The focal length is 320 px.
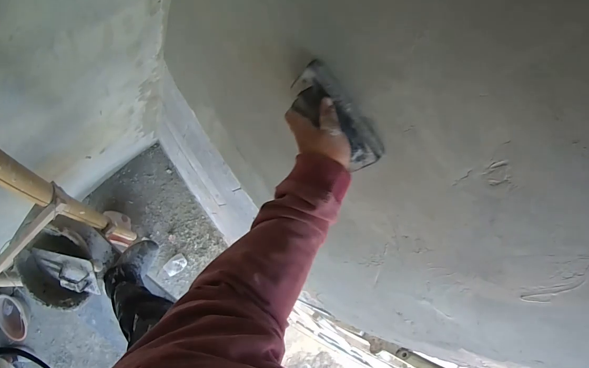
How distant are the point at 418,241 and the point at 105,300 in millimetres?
977

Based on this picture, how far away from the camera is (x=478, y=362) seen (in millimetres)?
547

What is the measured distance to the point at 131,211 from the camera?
6.265ft

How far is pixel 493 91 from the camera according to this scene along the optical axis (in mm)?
247

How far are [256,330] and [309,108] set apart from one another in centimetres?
28.3

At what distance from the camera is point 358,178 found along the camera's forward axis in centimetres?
51.2

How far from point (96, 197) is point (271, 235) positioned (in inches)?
78.18

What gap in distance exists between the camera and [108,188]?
188.8cm

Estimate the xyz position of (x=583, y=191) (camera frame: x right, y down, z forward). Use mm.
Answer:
(273, 12, 217)

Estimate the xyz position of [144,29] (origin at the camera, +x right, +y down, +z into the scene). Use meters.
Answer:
(-0.406, -0.387, 0.708)

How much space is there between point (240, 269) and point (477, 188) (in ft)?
0.92

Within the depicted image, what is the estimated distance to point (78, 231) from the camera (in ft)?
3.08

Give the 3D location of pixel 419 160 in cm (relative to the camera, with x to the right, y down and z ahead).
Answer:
(15.4, -2.9, 37.7)

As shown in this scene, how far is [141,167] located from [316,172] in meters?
1.92

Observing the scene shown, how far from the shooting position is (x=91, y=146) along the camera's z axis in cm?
115.9

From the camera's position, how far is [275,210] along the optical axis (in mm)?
376

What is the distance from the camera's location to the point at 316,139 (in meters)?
0.40
